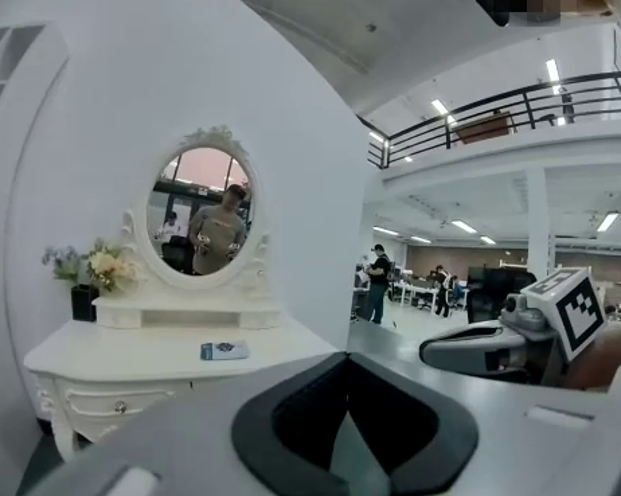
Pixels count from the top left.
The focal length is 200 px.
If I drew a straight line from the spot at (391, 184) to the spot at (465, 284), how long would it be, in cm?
385.1cm
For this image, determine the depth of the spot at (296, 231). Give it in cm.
111.5cm
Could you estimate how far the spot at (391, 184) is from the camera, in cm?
376.0cm
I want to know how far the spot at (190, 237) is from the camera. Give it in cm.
87.8cm
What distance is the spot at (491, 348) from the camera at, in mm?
131mm
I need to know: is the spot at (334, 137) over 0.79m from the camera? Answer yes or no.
yes
